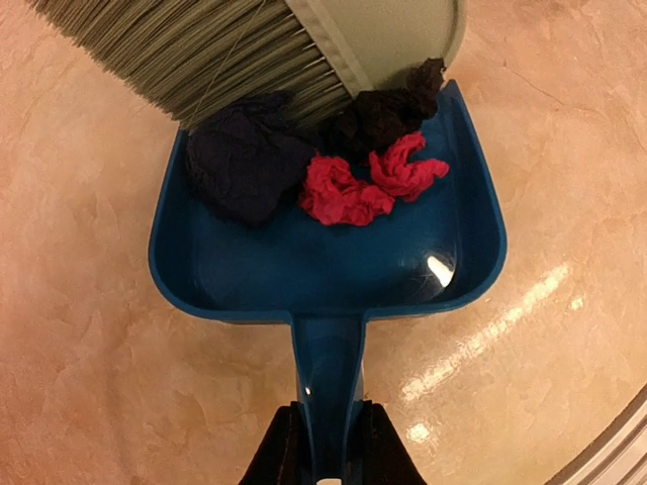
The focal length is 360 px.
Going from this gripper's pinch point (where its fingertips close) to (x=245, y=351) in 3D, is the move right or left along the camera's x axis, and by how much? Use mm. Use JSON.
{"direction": "left", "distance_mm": 36}

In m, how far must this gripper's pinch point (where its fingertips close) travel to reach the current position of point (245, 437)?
0.072

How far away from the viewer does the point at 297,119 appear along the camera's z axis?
0.121 metres

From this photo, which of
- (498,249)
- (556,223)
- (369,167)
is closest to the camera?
(498,249)

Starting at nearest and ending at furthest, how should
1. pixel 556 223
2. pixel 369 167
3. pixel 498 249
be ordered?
pixel 498 249 → pixel 369 167 → pixel 556 223

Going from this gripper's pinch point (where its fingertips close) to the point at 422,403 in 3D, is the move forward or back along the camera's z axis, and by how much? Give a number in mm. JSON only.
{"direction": "forward", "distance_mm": 48}

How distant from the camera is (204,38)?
3.60 inches

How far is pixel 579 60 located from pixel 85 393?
1.112ft

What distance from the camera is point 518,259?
0.147 meters

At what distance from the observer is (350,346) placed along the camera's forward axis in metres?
0.090

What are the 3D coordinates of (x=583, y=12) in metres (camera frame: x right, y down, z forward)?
(0.176, -0.156, 0.161)

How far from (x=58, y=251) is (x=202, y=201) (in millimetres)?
105

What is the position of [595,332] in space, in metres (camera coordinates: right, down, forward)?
(0.138, 0.046, 0.141)

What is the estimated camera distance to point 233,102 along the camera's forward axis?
11.2 cm

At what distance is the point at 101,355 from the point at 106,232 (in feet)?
0.203

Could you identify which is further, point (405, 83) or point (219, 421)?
point (219, 421)

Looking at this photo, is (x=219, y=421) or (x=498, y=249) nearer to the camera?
(x=498, y=249)

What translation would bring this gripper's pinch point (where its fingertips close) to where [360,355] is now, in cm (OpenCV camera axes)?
(0.8, -2.2, -0.7)

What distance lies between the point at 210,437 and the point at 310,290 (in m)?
0.091

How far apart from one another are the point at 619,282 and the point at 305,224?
165 mm

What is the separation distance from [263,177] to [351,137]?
33 millimetres

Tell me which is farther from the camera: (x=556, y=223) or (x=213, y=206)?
(x=556, y=223)

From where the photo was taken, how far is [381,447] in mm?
71

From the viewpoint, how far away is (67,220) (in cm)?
15.8

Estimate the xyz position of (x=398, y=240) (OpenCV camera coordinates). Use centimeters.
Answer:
(2.7, -0.1, 12.9)

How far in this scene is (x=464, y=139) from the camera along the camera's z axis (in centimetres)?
13.1

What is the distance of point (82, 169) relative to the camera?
0.526 feet
